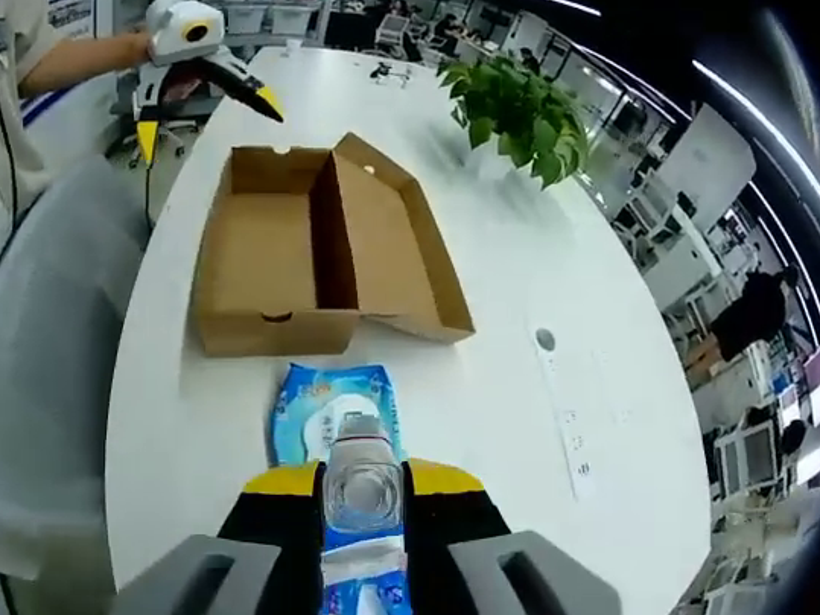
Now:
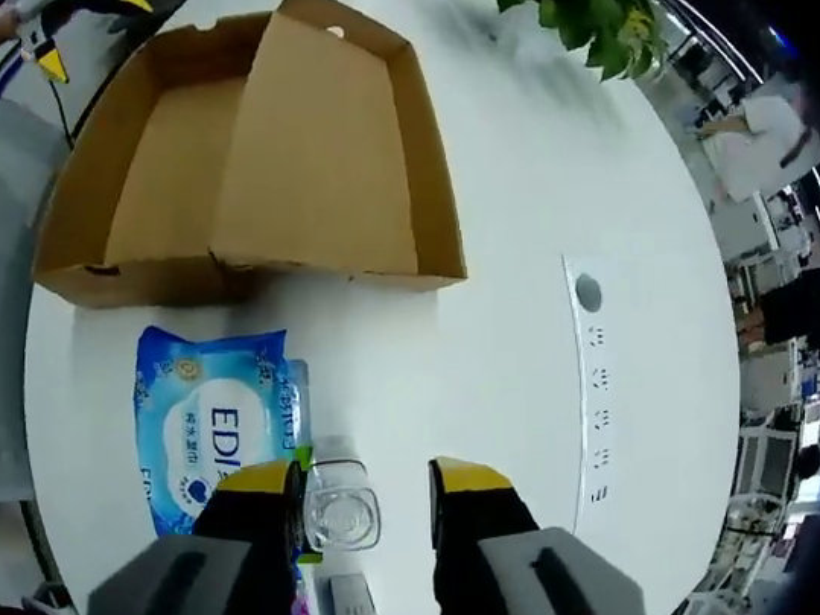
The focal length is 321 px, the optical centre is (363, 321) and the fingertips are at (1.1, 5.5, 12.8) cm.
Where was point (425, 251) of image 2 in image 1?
[445, 316]
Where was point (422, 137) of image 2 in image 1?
[433, 247]
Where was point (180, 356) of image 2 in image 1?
[318, 381]
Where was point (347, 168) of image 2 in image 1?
[398, 267]
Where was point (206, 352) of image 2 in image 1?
[336, 377]
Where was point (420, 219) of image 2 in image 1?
[438, 293]
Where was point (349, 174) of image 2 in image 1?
[400, 270]
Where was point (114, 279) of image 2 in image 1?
[275, 325]
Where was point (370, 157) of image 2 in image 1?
[406, 260]
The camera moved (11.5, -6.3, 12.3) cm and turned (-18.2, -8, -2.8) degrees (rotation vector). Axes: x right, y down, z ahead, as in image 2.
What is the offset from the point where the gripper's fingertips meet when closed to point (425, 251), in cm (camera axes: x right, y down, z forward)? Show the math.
Same point in image 1: (445, 316)
Lens distortion: small
Corrected for the turn = (445, 316) rotated by (18.2, 8, 2.8) degrees = (504, 213)
Parallax in x = 504 - 425 = 79 px
Pixels from centre = 504 - 363 = 141 px
Depth = (focal length × move right - pixels from centre × move ahead) / parallax = (321 × 11.5 - 141 × 12.3) / 79 = (3691.5 - 1734.3) / 79 = 1957.2 / 79 = 24.8 cm
Right of the camera ≈ 4.9 cm
Down from the camera ≈ -5.6 cm
Offset = (right, down, depth) - fingertips = (4.9, -5.6, 24.8) - (1.1, 5.5, 12.8) = (3.8, -11.1, 12.0) cm
Between the fingers? no
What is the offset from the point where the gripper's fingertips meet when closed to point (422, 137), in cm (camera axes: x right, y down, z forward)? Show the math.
Same point in image 1: (433, 247)
Lens distortion: noticeable, but triangulation still works here
Corrected for the turn = (433, 247) rotated by (18.2, 8, 2.8) degrees = (503, 126)
Parallax in x = 503 - 422 = 81 px
Pixels from centre = 503 - 363 = 140 px
Depth = (focal length × move right - pixels from centre × move ahead) / parallax = (321 × 11.5 - 140 × 12.3) / 81 = (3691.5 - 1722) / 81 = 1969.5 / 81 = 24.3 cm
Right of the camera ≈ 5.1 cm
Down from the camera ≈ -16.0 cm
Offset = (right, down, depth) - fingertips = (5.1, -16.0, 24.3) - (1.1, 5.5, 12.8) = (4.0, -21.5, 11.5) cm
Between the fingers? no
